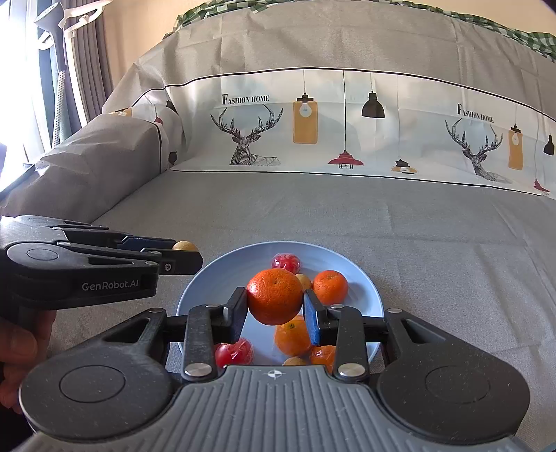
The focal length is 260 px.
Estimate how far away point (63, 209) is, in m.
0.319
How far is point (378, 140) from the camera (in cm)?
56.1
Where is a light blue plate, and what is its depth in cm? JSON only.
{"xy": [232, 270], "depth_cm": 29.7}
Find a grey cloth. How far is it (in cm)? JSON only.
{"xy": [464, 258], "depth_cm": 29.4}
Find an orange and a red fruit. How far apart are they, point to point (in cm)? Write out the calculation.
Orange: pixel (275, 292), depth ≈ 12.8 cm
Red fruit: pixel (286, 261), depth ≈ 28.6 cm
Offset across the image ≈ 1.3 cm
Depth offset = 28.6 - 12.8 = 15.8 cm
Total distance = sqrt(offset across the image^2 + depth offset^2) = sqrt(1.3^2 + 15.8^2) = 15.9 cm
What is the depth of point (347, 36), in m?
0.482
